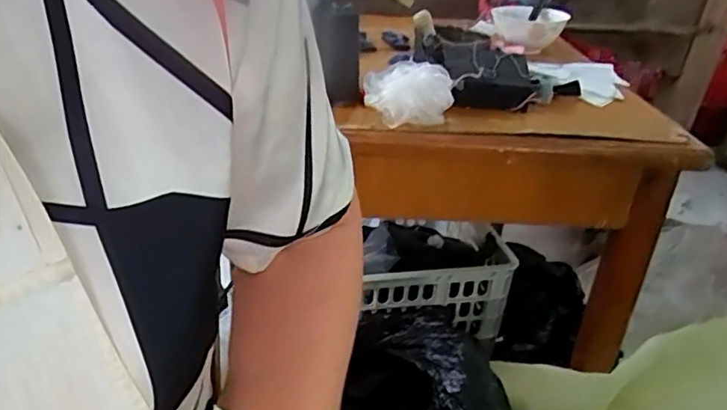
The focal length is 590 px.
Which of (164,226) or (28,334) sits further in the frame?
(164,226)

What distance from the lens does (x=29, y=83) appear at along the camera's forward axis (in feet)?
0.55

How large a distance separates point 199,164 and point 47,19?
7.0 cm

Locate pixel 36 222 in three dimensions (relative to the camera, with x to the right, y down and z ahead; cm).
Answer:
(-9.3, 0.5, 16.4)

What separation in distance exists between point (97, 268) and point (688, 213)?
198.2 cm

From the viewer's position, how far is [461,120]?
2.261ft

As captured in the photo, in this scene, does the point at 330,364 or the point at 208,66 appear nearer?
the point at 208,66

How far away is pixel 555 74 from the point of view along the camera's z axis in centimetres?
88.3

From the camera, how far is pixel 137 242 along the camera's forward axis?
0.20m

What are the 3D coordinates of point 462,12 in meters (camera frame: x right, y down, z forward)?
(0.194, -0.378, 1.186)

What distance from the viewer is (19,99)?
16.6cm

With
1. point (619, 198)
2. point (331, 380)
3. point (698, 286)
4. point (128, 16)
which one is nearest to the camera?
point (128, 16)

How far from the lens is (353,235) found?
1.204 ft

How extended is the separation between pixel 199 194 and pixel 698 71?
1396 millimetres

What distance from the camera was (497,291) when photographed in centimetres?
101.2

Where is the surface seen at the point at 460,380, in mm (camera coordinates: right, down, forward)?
(111, 202, 679)

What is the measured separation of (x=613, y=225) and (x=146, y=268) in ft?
2.11

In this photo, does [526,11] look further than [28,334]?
Yes

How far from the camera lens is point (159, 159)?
205 millimetres

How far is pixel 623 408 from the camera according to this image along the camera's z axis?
101.1 centimetres

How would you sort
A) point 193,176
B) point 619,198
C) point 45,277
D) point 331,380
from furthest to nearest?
1. point 619,198
2. point 331,380
3. point 193,176
4. point 45,277

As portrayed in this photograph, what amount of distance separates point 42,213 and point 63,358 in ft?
0.16

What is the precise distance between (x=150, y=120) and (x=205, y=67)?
0.089 feet
